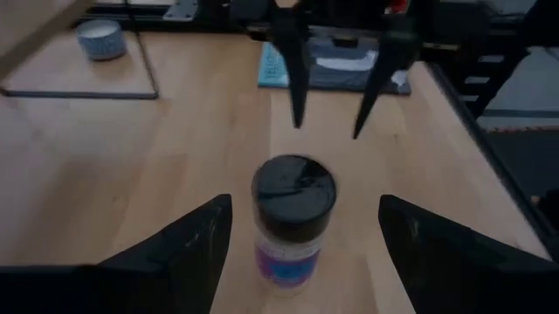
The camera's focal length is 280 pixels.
Along the camera's viewing axis, the black lid seen at (293, 186) is 14.6 cm out.
The lateral offset of the black lid seen at (293, 186) from the gripper fingertips is 0.4 cm left.
